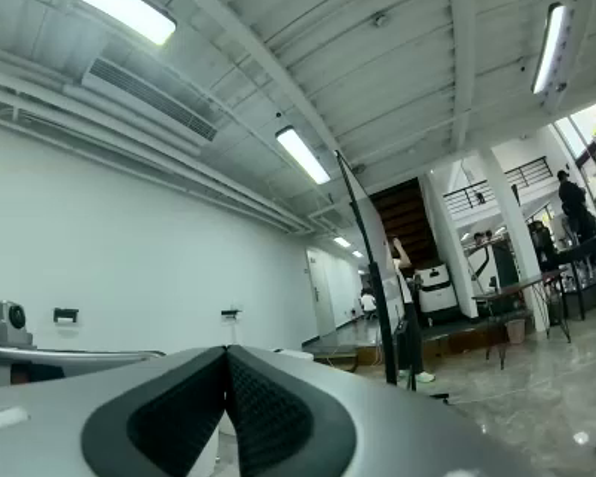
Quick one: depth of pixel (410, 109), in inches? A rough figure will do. 95 inches or so.
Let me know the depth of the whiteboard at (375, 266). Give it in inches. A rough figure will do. The depth is 35 inches.
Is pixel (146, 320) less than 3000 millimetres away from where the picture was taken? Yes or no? yes
